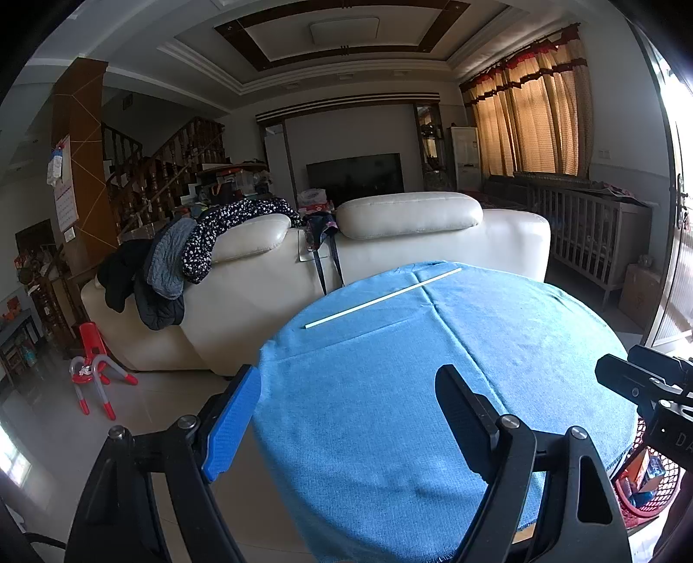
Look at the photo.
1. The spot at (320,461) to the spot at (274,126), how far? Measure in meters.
That's roughly 5.140 m.
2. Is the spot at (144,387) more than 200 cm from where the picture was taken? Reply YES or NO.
NO
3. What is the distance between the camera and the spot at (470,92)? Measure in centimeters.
Around 327.1 cm.
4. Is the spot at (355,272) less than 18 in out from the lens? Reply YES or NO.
NO
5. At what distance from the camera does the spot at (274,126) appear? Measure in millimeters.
Somewhere near 4002 mm.
